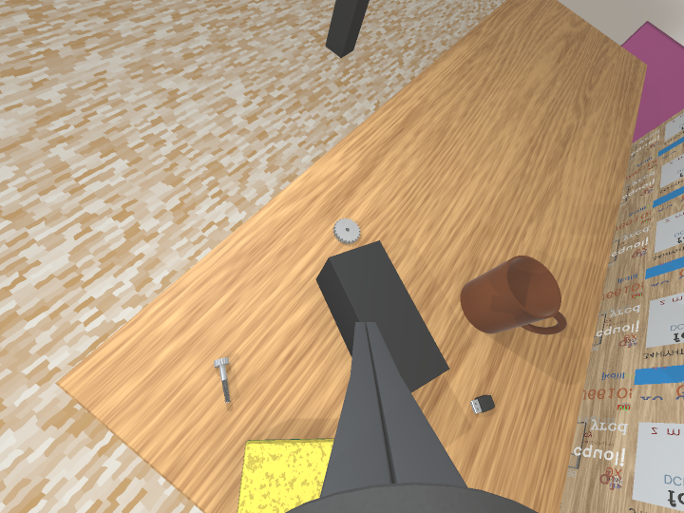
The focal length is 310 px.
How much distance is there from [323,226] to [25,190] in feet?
4.813

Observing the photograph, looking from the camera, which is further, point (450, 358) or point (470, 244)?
point (470, 244)

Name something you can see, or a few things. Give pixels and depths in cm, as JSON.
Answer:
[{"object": "mug", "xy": [500, 305], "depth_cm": 37.8}, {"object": "sponge", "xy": [282, 473], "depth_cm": 26.6}, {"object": "box", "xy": [383, 302], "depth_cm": 33.0}, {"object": "plug", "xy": [483, 404], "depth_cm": 37.9}, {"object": "gear", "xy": [343, 229], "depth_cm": 42.8}, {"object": "bolt", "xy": [223, 375], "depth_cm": 31.2}]

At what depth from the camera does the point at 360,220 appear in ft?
1.485

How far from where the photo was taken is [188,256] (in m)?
1.295

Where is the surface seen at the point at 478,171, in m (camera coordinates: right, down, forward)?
(0.252, -0.157, 0.576)

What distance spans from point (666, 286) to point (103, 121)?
2.090 m

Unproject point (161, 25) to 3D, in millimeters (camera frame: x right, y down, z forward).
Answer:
(-1047, -1338, 1805)

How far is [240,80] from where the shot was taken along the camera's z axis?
1800mm

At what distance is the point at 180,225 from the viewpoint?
1340mm

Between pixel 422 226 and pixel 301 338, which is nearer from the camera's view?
pixel 301 338

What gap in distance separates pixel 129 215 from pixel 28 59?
0.977 meters

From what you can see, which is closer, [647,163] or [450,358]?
[450,358]

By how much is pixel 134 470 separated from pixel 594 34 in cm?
206.7

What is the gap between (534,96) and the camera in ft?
2.484

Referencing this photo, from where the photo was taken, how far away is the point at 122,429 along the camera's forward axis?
280 mm

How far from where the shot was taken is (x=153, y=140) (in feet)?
4.842

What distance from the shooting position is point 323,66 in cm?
206.8
